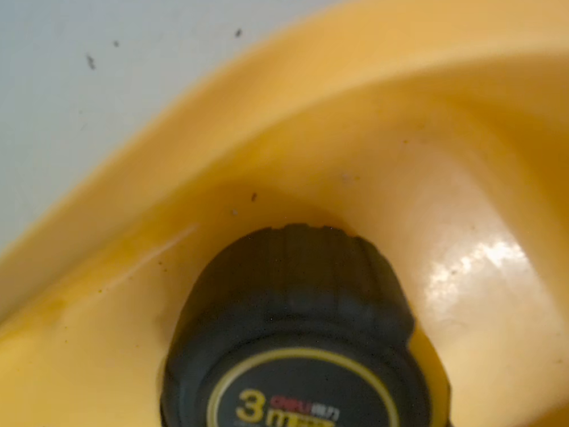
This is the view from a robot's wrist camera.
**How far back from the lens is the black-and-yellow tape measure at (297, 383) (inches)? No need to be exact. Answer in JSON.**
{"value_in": 3}

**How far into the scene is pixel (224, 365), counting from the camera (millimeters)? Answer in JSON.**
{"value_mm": 77}

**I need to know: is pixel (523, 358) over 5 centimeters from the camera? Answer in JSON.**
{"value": true}

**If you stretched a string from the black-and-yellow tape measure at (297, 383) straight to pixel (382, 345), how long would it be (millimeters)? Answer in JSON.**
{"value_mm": 19}

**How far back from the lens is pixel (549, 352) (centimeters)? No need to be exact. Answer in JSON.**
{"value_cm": 10}

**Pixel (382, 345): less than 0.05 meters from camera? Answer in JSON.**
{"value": false}

